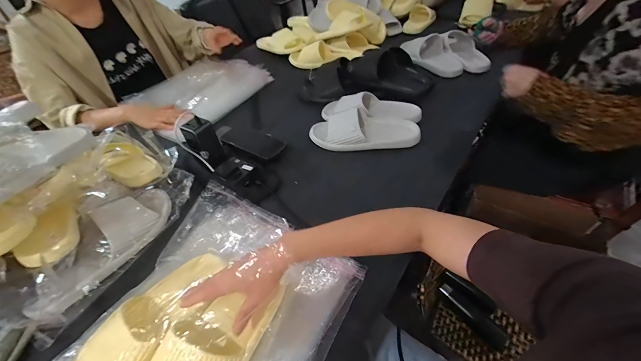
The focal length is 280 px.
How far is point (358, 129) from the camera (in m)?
0.654
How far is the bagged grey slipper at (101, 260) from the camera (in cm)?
51.2
